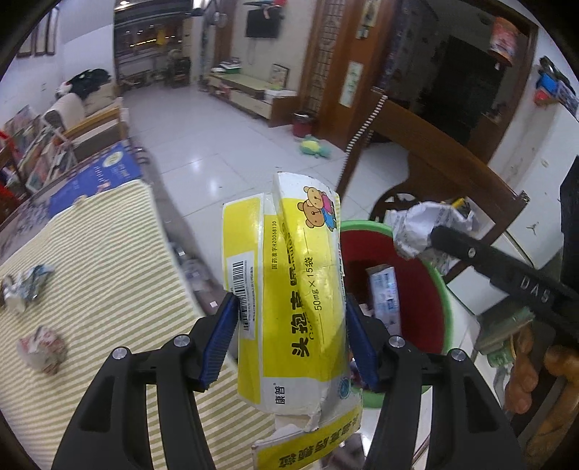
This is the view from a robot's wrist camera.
Input: Compute the depth of the paper ball at (x=423, y=227) in camera coordinates. Give it in centimetres. Spell it out.
Output: Fifteen centimetres.
Input: Compute the depth of the bin at (x=427, y=300) in camera coordinates. Give it in centimetres. Spell it out.
Output: Twenty-eight centimetres.
Input: Compute the depth of the torn yellow medicine box at (x=289, y=289) in camera coordinates. Give it in centimetres. Spell it out.
Output: Ten centimetres.
Input: Compute the depth of pixel (x=197, y=210) in camera coordinates. Give it in centimetres. Spell it out.
Output: One hundred thirty-three centimetres.
Input: Compute the depth of pixel (x=347, y=347) in camera coordinates. Give it in centimetres. Spell it out.
Output: Nine centimetres.
